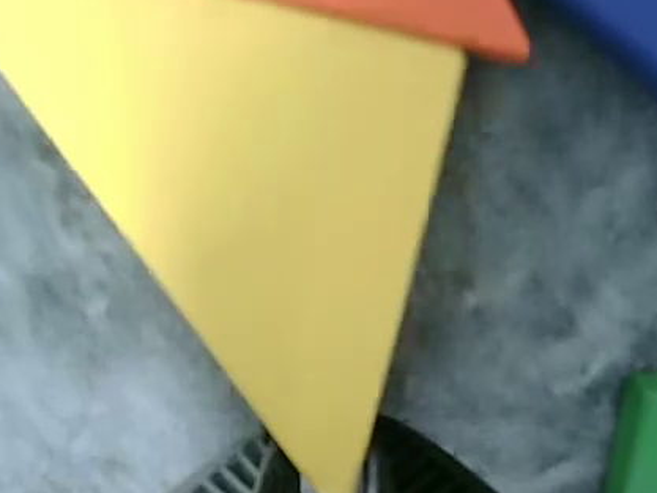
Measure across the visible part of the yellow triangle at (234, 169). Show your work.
True size ≈ 4.4 cm
Edge pixels: (134, 244), (411, 38)
Size in pixels = √((411 - 134)² + (244 - 38)²) = 345 px
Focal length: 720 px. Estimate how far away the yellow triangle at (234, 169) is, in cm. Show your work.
Depth = focal length × true size / size in pixels = 720 × 4.4 / 345 = 9.2 cm
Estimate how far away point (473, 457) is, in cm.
11.8
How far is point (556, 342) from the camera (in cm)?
11.0
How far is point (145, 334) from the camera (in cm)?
10.8
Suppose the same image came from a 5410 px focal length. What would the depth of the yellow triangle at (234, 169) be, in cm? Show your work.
Depth = focal length × true size / size in pixels = 5410 × 4.4 / 345 = 69.0 cm
